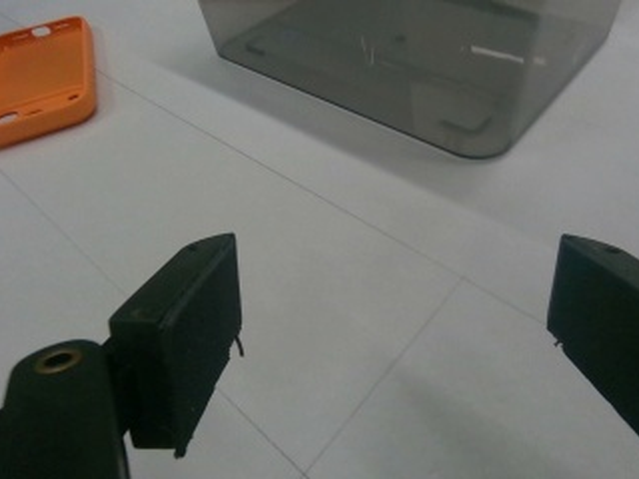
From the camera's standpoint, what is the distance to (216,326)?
0.280 ft

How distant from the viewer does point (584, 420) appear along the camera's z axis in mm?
132

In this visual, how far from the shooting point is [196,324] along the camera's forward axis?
7.6 centimetres

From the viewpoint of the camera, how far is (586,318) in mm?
80

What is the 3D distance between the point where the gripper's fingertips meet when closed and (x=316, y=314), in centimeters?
7.0

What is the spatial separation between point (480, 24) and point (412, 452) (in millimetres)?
154

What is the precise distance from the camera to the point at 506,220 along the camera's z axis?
0.186 meters

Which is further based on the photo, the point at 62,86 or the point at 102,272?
the point at 62,86

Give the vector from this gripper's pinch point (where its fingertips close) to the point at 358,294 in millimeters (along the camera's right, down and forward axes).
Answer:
(-2, 16, 65)

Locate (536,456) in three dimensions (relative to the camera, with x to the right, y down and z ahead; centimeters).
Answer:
(6.7, 6.7, 12.9)

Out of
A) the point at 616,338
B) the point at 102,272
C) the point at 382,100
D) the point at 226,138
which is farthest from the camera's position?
the point at 226,138

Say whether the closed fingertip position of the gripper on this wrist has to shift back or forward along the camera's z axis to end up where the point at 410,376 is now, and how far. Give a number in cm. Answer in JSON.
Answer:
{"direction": "forward", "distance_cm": 4.1}

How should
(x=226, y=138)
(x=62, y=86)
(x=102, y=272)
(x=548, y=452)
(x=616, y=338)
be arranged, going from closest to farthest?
(x=616, y=338), (x=548, y=452), (x=102, y=272), (x=226, y=138), (x=62, y=86)

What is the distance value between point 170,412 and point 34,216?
8.40 inches

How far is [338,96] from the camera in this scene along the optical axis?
0.826 ft

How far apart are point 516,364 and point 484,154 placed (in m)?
0.105

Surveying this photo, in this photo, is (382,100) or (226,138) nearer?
(382,100)

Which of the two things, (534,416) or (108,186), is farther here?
(108,186)

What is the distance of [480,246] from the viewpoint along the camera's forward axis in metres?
0.180

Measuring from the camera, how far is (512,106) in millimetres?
187

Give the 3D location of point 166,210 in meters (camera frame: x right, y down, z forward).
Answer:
(-0.077, -0.015, 0.226)

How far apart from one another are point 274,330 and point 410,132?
5.01 inches

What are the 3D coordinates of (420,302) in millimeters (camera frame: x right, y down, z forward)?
(40, 25, 169)

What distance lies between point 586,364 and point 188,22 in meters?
0.380

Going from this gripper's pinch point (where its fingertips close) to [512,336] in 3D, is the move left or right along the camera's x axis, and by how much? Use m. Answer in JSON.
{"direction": "right", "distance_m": 0.053}

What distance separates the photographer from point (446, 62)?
0.594ft

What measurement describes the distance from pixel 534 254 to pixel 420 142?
8.7 centimetres
